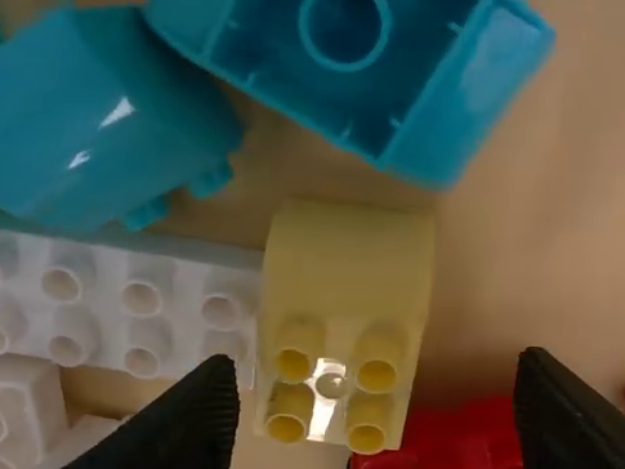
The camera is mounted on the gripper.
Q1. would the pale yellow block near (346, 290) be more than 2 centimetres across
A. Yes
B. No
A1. A

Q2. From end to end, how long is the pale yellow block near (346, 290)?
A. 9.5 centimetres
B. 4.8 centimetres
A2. B

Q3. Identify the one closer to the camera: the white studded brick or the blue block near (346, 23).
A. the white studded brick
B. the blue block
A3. B

